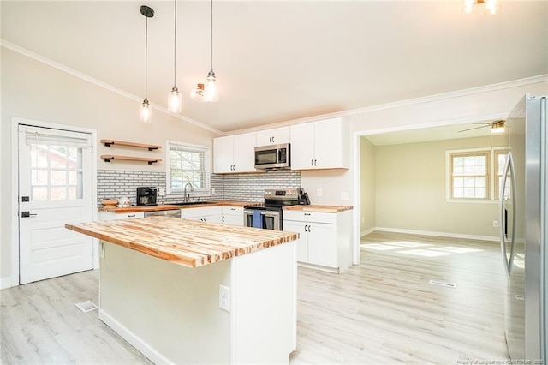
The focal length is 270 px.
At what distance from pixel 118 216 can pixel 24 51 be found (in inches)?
92.8

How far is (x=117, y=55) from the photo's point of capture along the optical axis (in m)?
3.30

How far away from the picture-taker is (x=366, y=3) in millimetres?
2115

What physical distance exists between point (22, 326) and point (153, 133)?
3137 millimetres

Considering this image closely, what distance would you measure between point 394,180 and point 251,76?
5.14 metres

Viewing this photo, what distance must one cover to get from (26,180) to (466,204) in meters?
8.06

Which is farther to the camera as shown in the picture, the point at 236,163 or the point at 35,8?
the point at 236,163

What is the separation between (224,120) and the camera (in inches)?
203

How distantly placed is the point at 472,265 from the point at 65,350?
5.01 m

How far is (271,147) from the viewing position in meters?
4.55

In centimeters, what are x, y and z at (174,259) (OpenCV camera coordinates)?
(-46, 36, 124)

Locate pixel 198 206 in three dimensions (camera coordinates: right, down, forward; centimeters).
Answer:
(-129, 40, 457)

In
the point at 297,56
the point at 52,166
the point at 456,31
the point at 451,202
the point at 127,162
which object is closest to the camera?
the point at 456,31

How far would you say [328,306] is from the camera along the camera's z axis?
2.70 metres

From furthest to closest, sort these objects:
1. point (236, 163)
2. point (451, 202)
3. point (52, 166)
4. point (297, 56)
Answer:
point (451, 202) > point (236, 163) > point (52, 166) > point (297, 56)

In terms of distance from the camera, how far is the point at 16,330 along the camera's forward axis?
2279 mm

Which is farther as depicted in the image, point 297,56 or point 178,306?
point 297,56

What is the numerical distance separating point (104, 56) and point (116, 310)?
9.82ft

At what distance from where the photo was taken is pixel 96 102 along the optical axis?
4.00 meters

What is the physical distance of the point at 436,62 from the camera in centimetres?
273

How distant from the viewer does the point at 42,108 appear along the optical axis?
11.6 feet

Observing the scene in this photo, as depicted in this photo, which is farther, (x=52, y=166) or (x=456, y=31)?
(x=52, y=166)

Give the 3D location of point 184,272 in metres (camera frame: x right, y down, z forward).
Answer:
(-0.57, 0.57, 1.70)
